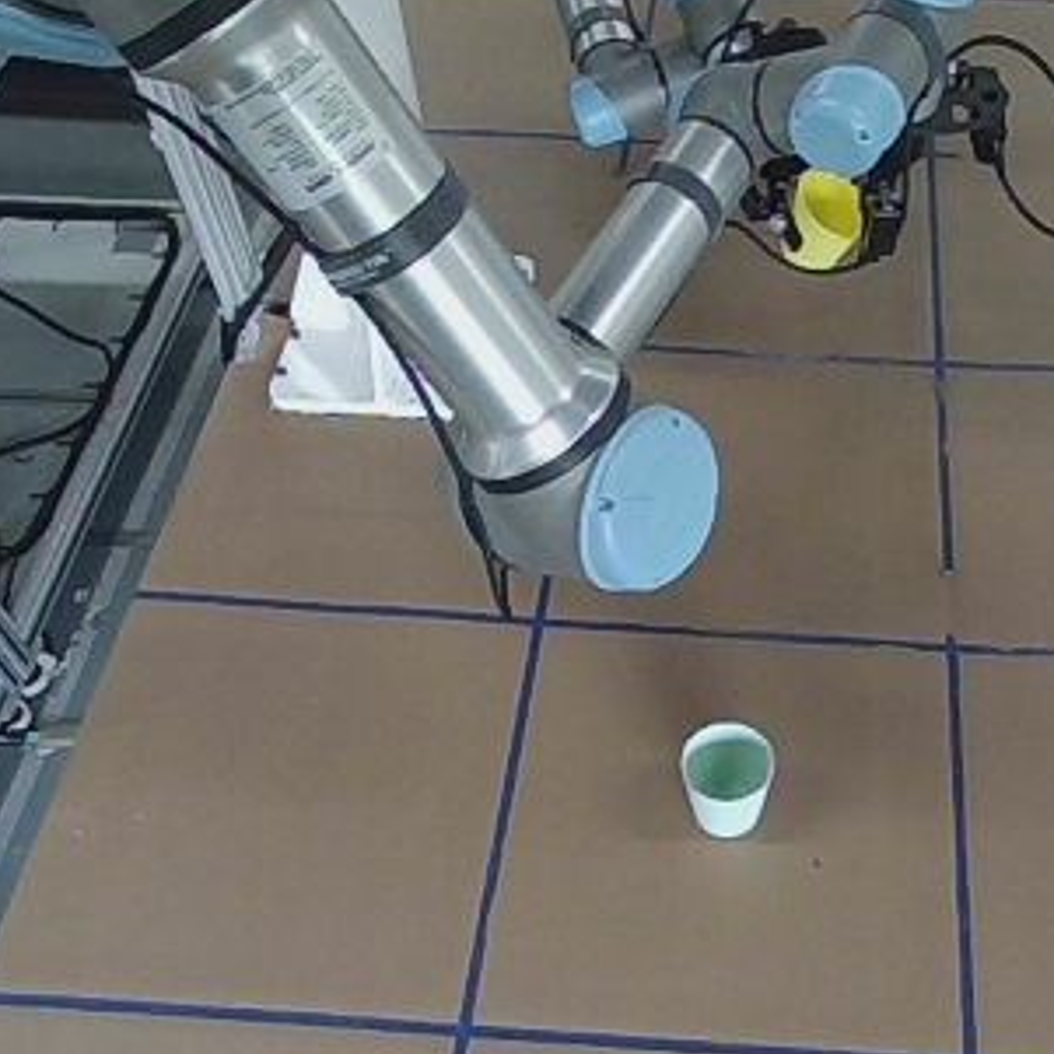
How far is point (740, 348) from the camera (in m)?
1.478
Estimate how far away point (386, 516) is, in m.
1.327
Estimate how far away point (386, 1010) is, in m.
1.030
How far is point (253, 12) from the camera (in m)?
0.593
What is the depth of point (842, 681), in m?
1.216
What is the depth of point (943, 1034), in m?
1.023
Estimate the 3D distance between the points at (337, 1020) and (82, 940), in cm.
23.0
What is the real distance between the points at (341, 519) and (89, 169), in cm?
226.8
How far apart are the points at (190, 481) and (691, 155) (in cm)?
66.0
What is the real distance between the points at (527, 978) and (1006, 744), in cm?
47.5
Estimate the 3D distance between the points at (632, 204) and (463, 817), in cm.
52.9
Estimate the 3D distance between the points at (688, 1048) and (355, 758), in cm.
40.1
